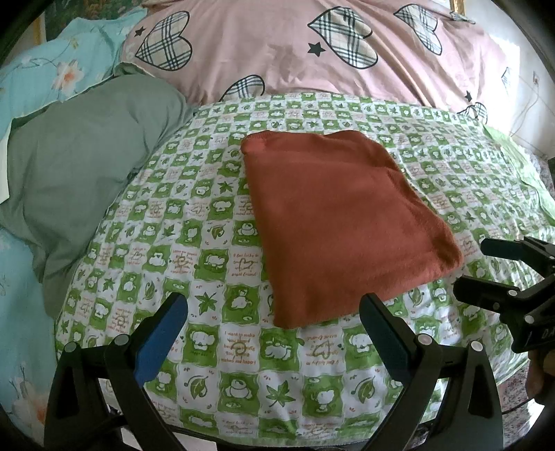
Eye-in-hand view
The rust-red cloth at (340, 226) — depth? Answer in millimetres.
The camera is separated from the rust-red cloth at (340, 226) by 227 mm.
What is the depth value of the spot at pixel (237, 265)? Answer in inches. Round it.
From the lens, the spot at pixel (237, 265) is about 10 in away.
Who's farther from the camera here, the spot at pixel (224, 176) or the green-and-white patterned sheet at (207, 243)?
For the spot at pixel (224, 176) versus the green-and-white patterned sheet at (207, 243), the deeper object is the spot at pixel (224, 176).
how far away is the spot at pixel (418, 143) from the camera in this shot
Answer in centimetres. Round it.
In camera coordinates, the spot at pixel (418, 143) has a depth of 38 cm.
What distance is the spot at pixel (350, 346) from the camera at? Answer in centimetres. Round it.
The estimated depth of the spot at pixel (350, 346) from the camera is 18 cm.
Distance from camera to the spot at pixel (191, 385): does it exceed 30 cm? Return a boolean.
False
